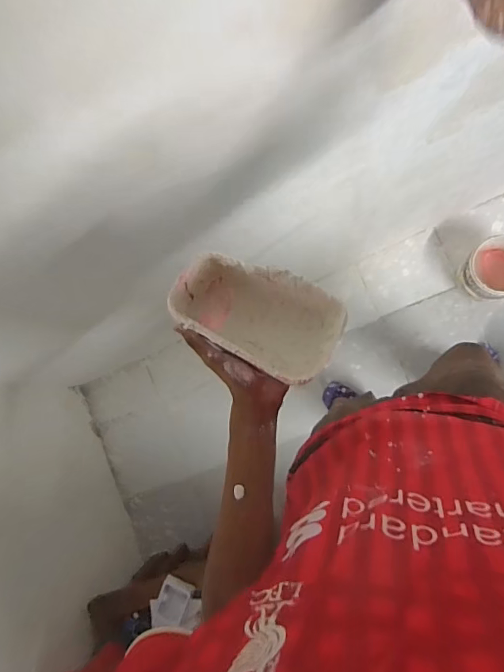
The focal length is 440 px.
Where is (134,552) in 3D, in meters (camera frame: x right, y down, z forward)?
(-0.488, 0.901, 1.808)

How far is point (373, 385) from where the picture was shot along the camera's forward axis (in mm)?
1528

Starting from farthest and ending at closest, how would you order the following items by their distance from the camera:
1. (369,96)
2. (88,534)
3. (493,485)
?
1. (88,534)
2. (369,96)
3. (493,485)

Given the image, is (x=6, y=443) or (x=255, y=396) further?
(x=6, y=443)

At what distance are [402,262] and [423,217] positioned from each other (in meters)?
0.164

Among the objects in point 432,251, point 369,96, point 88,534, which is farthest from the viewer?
point 88,534

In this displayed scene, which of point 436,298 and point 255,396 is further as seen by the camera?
point 436,298

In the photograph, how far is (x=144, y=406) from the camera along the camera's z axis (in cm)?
173.5

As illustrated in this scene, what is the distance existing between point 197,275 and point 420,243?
48.60 inches

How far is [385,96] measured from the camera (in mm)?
619

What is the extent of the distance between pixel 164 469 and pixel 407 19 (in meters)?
1.711

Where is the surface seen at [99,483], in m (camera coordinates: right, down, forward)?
(-0.596, 0.575, 1.708)

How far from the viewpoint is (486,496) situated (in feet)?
1.204

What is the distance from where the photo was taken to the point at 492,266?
1427 mm

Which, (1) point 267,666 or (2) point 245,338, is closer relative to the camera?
(1) point 267,666

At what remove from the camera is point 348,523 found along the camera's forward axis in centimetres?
35.0

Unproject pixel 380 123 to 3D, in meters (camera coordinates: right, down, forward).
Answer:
(0.207, -0.340, 0.701)

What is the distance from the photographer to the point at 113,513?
1.762 m

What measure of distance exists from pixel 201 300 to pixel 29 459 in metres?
1.243

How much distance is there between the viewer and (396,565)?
0.280 metres

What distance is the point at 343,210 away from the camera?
1.002m

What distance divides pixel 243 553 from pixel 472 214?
142.8 cm

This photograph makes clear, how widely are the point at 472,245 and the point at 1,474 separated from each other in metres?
1.738
